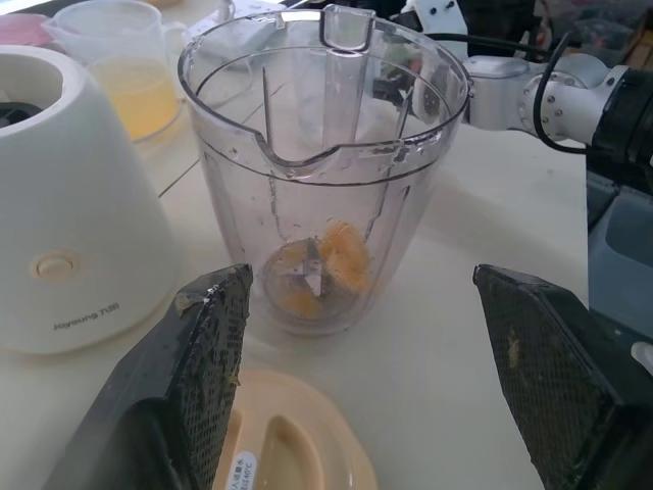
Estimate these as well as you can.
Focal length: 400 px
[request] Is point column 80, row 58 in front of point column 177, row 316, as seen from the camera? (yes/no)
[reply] No.
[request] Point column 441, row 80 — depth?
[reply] 19 cm.
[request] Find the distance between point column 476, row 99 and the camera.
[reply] 34 cm.
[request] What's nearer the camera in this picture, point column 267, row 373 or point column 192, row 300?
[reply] Point column 192, row 300.
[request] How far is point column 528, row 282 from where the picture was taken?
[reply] 8 cm.
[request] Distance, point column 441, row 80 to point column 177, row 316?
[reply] 17 cm.
